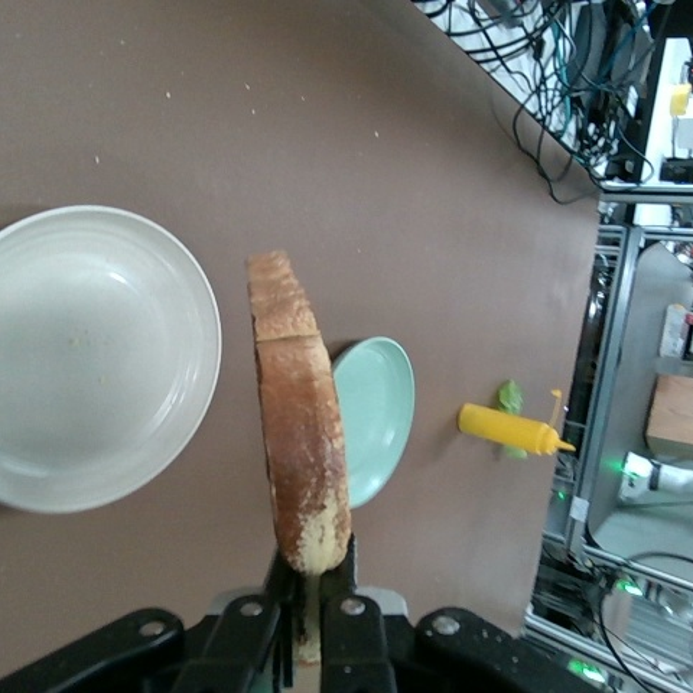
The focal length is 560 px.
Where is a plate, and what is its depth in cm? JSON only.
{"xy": [71, 350], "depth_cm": 36.5}
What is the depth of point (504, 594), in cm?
136.2
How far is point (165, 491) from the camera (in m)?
0.458
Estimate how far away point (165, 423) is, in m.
0.432
